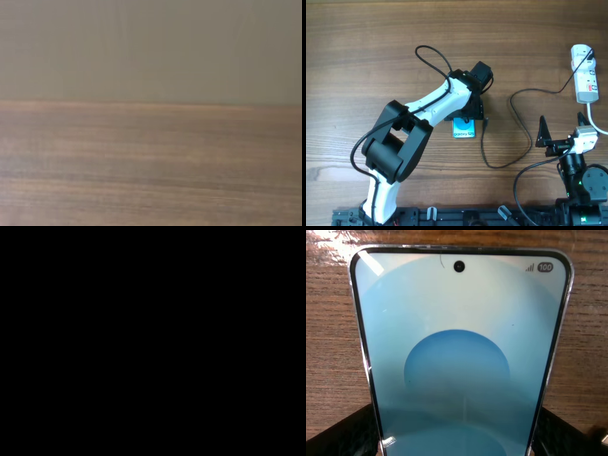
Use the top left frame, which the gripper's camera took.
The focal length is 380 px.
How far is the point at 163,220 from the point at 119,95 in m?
0.332

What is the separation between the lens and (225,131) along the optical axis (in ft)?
1.799

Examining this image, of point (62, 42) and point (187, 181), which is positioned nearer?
point (187, 181)

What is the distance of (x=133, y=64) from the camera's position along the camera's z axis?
64.9cm

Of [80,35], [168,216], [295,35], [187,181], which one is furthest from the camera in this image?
[80,35]

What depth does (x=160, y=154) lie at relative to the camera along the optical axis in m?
0.507

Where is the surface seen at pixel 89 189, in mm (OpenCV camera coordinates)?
(-69, 88, 452)

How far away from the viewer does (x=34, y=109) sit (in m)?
0.681

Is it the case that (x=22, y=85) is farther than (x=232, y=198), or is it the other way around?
(x=22, y=85)

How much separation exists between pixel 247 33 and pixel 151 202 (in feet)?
1.030

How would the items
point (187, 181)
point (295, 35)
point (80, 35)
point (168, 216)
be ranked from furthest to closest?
point (80, 35), point (295, 35), point (187, 181), point (168, 216)

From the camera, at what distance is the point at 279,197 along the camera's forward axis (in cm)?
39.7

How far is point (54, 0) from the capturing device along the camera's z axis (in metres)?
0.634

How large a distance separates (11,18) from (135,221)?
0.438 metres

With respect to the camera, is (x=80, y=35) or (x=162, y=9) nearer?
(x=162, y=9)

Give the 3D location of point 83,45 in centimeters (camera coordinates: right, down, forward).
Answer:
(-10.9, -11.1, 65.6)

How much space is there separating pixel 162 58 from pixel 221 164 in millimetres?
236

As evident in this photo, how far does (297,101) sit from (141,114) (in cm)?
26.0

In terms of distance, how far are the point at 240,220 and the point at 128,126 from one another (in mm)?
266

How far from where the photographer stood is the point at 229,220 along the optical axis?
37.4cm

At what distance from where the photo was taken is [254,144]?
1.656 ft

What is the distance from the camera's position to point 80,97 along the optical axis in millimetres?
701

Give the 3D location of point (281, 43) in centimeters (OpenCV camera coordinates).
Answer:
(20.5, -10.9, 57.2)
